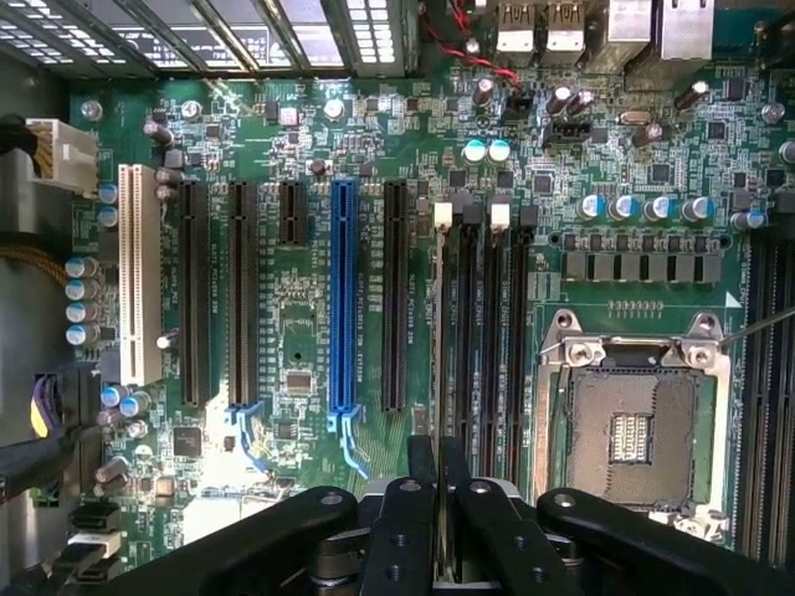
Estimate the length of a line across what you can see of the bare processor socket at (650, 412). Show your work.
Actual size: about 7.5 cm
Edges: (537, 411), (726, 413)
Apparent size = sqrt((726 - 537)^2 + (413 - 411)^2) = 189 px
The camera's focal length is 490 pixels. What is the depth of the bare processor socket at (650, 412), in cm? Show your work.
Distance = focal length * actual size / apparent size = 490 * 7.5 / 189 = 19.4 cm
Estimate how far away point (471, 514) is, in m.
0.10
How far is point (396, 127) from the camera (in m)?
0.19
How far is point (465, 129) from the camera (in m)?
0.19
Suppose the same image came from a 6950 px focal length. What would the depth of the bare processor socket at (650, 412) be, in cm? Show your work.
Distance = focal length * actual size / apparent size = 6950 * 7.5 / 189 = 275.8 cm
